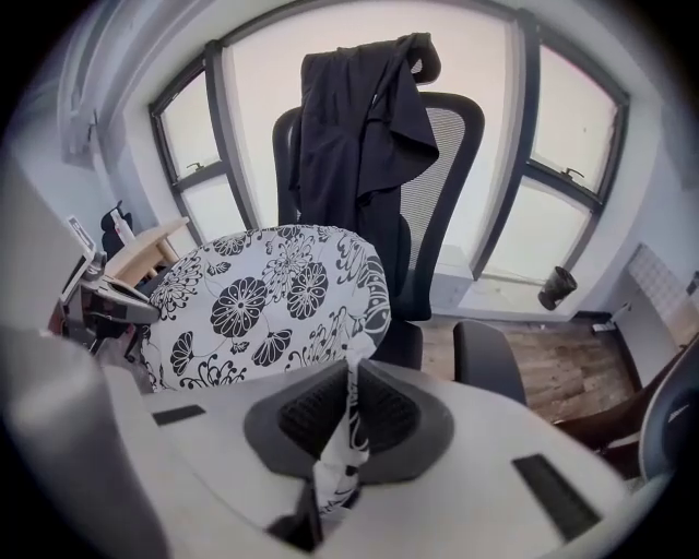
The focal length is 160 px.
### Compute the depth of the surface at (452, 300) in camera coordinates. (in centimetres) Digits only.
81.1

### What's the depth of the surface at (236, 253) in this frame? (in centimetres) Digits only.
24.6

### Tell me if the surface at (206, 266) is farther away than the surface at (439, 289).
No.

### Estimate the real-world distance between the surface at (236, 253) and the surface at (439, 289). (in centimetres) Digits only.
85.2

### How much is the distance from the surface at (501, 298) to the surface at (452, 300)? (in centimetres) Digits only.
47.2

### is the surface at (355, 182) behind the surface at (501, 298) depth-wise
No.

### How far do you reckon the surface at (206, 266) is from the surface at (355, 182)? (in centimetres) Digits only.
31.5

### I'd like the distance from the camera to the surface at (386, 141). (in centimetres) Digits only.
25.9

